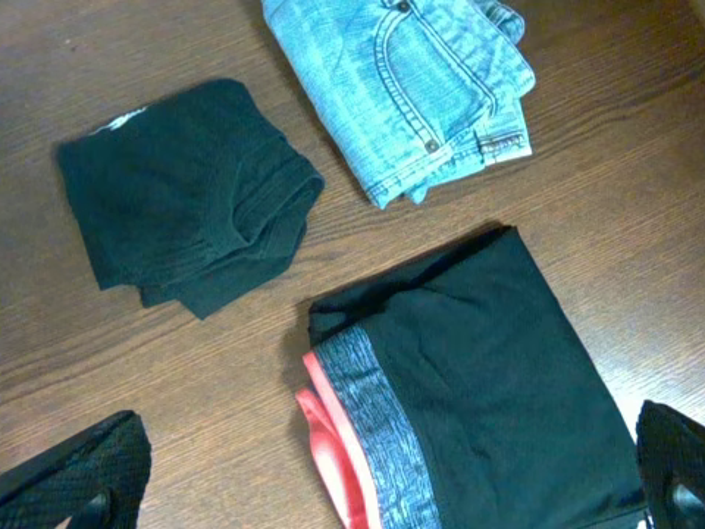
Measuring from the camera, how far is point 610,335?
355 millimetres

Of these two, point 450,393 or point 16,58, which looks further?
point 16,58

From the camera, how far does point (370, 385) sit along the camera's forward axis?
0.31 metres

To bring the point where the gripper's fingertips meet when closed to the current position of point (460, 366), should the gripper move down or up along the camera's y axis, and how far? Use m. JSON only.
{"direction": "down", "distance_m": 0.037}

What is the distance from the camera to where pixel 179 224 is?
33.7 cm

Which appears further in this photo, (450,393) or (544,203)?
(544,203)

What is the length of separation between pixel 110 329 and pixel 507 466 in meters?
0.30

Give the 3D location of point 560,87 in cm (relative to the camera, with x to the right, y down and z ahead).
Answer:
(17.4, -14.8, 38.9)

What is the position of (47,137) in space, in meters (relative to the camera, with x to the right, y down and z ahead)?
(-0.240, -0.100, 0.383)

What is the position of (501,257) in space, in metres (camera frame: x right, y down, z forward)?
(0.109, -0.005, 0.343)

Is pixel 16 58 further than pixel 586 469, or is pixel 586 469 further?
pixel 16 58

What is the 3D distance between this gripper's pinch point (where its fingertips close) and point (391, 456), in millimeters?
217

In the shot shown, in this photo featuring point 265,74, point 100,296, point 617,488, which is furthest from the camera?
point 265,74

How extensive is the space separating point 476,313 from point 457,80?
0.17 metres

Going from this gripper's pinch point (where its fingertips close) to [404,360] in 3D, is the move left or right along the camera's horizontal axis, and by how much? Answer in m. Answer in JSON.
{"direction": "right", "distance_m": 0.032}

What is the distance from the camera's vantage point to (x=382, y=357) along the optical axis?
318mm

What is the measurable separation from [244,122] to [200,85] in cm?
4.7

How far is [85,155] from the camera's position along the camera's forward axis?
1.139 feet

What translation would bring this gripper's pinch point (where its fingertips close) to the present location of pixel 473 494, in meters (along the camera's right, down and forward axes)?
(0.075, 0.114, 0.209)

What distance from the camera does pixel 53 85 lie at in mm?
391

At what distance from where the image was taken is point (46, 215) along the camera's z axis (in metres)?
0.37

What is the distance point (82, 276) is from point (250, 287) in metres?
0.13

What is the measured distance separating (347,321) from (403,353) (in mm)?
45

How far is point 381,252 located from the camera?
0.37 metres

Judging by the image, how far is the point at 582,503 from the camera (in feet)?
1.02

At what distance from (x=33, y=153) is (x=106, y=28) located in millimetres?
119

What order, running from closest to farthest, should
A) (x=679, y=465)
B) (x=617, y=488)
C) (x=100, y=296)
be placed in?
(x=679, y=465)
(x=617, y=488)
(x=100, y=296)
